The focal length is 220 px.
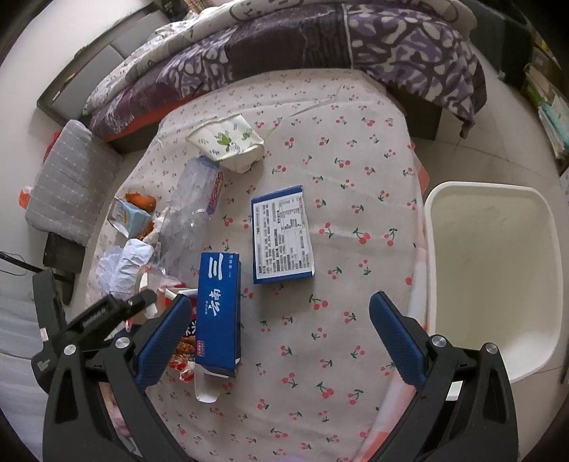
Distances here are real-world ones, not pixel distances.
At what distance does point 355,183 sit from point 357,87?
18.1 cm

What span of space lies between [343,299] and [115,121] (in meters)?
1.178

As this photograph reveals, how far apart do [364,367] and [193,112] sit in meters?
0.530

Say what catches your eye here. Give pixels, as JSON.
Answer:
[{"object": "white bin", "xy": [494, 277]}]

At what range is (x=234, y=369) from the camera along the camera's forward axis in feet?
0.517

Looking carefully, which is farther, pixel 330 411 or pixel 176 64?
pixel 176 64

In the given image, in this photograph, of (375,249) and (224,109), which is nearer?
(375,249)

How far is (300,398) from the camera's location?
0.167 m

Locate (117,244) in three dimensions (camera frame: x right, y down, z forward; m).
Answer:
(-0.327, 0.018, 0.353)

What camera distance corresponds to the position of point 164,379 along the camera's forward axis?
222 mm

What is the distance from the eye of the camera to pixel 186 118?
406 mm

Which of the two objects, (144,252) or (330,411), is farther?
(144,252)

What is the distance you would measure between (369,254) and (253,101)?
1.014 feet

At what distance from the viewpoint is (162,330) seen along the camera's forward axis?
0.254ft

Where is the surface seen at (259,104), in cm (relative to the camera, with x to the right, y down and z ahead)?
(-3.4, -21.8, 31.7)

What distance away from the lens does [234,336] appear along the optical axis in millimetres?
167

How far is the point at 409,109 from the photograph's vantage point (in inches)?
15.95

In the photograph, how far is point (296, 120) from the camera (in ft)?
0.902
